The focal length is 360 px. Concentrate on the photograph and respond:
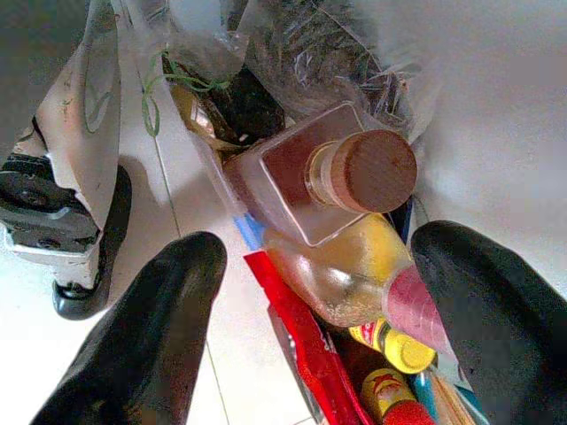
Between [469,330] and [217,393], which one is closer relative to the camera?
[469,330]

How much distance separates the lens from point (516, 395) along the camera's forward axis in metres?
0.065

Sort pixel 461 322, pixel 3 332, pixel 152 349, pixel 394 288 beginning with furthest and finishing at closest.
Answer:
pixel 3 332 → pixel 394 288 → pixel 461 322 → pixel 152 349

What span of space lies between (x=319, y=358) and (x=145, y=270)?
0.600 feet

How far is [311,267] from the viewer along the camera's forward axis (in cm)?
19.9

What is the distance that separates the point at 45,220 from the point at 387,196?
0.241 metres

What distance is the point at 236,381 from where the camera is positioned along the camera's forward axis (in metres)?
0.568

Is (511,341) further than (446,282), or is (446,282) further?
(446,282)

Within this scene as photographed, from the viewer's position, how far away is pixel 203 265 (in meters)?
0.085

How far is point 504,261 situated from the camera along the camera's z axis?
74 millimetres

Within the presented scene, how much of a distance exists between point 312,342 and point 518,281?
17.9 cm

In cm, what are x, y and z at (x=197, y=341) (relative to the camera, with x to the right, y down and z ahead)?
(-2.0, 3.0, 8.0)

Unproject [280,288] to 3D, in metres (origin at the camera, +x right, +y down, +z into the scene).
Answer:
(-0.002, 0.053, 0.237)

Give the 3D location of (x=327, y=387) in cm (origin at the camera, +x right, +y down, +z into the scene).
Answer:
(2.7, 11.4, 22.7)

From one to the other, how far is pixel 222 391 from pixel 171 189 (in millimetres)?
330

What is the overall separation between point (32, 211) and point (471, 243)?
266 millimetres

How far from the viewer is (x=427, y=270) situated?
96 mm

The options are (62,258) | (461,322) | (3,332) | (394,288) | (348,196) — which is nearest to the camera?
(461,322)

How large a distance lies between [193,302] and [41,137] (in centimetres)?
17.0

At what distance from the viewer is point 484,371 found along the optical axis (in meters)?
0.075

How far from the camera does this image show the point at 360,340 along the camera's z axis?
235 mm

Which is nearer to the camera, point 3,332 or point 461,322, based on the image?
point 461,322

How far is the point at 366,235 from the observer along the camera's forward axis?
18.6 centimetres
